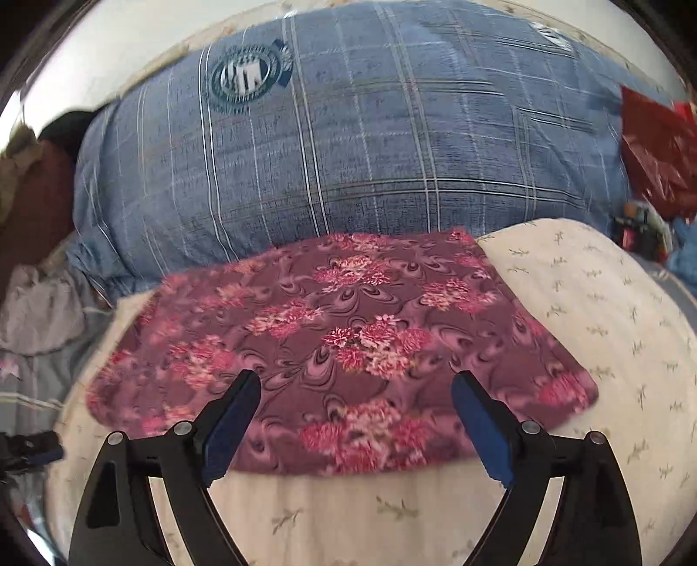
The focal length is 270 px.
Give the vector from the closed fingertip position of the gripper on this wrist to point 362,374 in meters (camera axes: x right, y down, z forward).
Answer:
(0.005, 0.016, 0.046)

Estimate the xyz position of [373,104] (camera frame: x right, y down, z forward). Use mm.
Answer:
(26, -240, 272)

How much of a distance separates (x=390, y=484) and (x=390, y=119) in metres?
0.359

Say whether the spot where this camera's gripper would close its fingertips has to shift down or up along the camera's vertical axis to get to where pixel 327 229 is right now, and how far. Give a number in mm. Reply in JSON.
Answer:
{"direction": "up", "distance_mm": 122}

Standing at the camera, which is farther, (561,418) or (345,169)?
(345,169)

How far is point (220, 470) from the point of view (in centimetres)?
6.1

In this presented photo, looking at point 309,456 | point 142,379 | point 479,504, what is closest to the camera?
point 479,504

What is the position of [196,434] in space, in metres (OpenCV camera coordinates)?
(-0.046, 0.041, 0.061)

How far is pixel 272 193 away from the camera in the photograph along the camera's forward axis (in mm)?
318

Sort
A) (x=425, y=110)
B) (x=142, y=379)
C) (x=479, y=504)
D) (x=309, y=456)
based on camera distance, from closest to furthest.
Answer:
(x=479, y=504) → (x=309, y=456) → (x=142, y=379) → (x=425, y=110)

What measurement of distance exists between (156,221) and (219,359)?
0.294 meters

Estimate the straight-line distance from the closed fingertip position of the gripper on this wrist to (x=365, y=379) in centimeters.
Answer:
4.6

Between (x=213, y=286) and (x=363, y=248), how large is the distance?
0.188m

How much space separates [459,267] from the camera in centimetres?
25.1

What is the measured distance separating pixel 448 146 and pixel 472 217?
0.096m

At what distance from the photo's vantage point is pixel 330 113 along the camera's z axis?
0.280 m

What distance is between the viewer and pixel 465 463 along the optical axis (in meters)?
0.116

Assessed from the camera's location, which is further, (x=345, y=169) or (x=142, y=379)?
(x=345, y=169)

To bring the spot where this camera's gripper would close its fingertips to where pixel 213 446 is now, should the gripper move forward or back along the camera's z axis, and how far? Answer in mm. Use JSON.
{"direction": "back", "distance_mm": 68}

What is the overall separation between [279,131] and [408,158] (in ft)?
0.560

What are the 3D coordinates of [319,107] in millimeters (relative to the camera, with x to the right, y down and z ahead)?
(-42, -239, 277)

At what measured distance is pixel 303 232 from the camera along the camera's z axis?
335mm

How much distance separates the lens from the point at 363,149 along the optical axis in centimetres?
29.4

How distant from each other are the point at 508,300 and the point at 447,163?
0.192 m

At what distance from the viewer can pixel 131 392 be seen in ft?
0.605

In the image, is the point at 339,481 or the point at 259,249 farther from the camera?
the point at 259,249

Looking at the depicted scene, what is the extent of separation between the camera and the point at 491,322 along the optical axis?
18.8 centimetres
